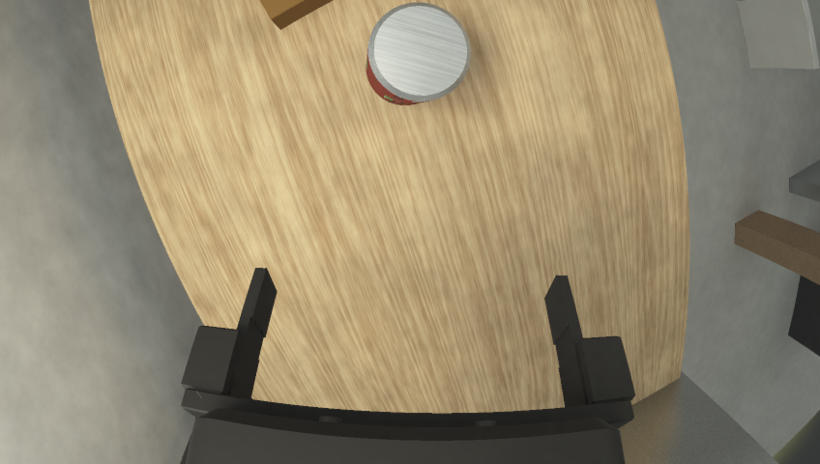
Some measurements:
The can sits 189 mm from the gripper's fingertips.
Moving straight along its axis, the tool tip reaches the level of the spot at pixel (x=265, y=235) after 184 mm.
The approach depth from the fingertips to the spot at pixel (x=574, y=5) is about 354 mm.
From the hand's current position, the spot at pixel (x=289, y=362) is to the left.
